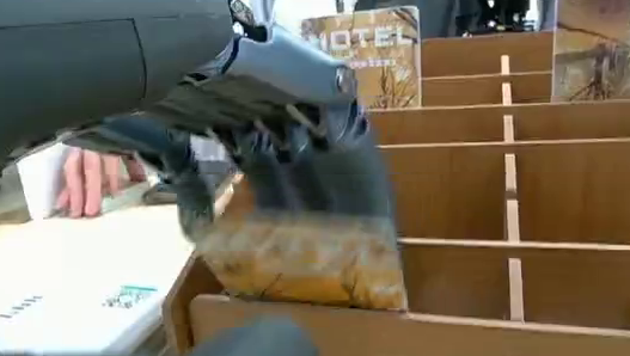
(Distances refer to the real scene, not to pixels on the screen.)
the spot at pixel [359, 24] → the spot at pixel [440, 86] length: 5 cm.
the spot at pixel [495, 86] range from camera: 23 cm.
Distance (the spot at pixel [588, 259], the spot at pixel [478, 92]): 11 cm.
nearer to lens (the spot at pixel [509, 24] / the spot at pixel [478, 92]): The spot at pixel [478, 92].
